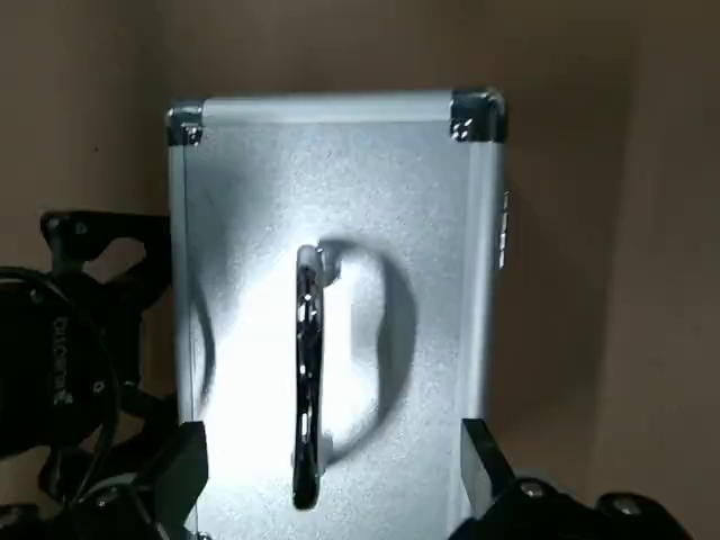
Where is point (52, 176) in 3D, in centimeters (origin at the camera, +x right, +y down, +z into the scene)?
(-29.4, -9.1, 41.1)

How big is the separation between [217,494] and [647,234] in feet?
1.04

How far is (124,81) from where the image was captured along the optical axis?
381mm

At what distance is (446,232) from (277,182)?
7.8cm

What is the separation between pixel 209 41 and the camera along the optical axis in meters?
0.36

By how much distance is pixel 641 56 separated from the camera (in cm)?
28.8

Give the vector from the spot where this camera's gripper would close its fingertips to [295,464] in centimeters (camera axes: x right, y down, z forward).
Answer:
(-1.8, 2.2, 1.8)

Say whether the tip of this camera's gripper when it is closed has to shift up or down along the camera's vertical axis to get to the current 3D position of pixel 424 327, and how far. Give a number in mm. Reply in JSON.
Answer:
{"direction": "up", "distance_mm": 30}

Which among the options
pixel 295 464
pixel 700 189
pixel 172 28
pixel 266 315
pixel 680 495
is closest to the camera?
pixel 295 464

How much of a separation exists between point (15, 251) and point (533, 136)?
49.1 cm

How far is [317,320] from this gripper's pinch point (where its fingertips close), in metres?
0.04

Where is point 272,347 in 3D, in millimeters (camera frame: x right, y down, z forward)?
(-42, 35, 205)

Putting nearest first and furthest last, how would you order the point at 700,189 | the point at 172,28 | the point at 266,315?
the point at 266,315
the point at 700,189
the point at 172,28

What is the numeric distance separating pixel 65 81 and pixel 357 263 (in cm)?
37.7

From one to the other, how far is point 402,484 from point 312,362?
80mm

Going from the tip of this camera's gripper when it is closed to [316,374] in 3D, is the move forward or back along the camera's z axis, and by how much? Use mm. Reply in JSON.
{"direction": "forward", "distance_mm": 21}

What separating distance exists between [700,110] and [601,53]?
0.07 m

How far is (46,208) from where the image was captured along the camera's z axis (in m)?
0.42

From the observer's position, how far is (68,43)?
389 millimetres

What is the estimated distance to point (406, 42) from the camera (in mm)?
322

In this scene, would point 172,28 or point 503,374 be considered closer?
point 503,374

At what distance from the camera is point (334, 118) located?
185mm

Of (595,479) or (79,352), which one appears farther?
(595,479)

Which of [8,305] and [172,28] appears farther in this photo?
[172,28]

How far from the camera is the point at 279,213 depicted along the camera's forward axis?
19.6 centimetres

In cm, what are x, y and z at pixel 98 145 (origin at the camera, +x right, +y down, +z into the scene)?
(-24.1, -11.6, 39.5)

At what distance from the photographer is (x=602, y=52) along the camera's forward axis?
11.53 inches
